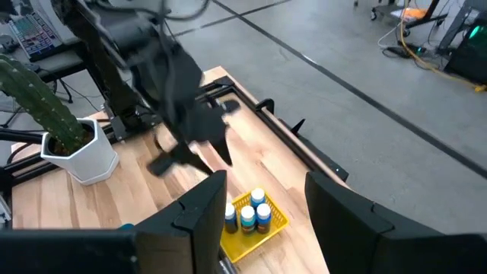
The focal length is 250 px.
In camera coordinates, the small teal bottle seen at (257, 194) has a depth of 53.6cm.
For the fingertips to be even with the white cap seen at (262, 208), the arm must advance 33.2cm.
To line the gripper up with the small teal bottle seen at (257, 194) in its own frame, it must move 24.6cm down.
